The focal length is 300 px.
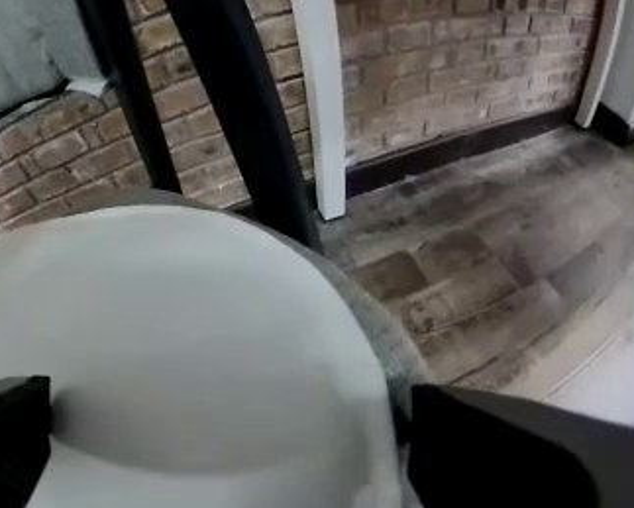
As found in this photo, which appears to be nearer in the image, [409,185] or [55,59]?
[55,59]

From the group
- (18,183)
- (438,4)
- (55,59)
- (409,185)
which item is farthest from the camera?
(409,185)

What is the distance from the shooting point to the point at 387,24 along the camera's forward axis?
50.2 centimetres

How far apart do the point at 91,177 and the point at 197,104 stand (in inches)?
10.18

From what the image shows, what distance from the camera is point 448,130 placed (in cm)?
78.2

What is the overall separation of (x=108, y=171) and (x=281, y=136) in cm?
51.6

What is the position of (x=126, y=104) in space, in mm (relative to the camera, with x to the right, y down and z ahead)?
(-135, -114, 174)

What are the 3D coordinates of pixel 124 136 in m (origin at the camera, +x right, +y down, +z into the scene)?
(-0.336, -0.219, 0.434)

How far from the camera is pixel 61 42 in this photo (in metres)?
0.13

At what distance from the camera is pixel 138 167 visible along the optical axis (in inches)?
19.28

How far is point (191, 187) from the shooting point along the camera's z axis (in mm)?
580

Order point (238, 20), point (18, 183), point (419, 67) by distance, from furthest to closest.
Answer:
point (419, 67) → point (18, 183) → point (238, 20)

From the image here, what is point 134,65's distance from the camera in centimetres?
15.2

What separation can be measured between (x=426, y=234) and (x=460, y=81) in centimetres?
38.2

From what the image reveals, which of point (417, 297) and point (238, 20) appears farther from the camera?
point (417, 297)

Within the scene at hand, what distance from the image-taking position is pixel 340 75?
471mm

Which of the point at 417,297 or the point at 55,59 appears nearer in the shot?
the point at 55,59

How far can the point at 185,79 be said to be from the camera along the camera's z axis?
418 mm

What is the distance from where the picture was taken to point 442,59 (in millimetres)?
613

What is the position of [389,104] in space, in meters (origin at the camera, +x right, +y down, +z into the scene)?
(0.175, -0.325, 0.644)

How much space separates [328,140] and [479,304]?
45.5 cm

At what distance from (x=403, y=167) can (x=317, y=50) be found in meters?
0.43

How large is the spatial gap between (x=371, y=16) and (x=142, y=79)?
500mm
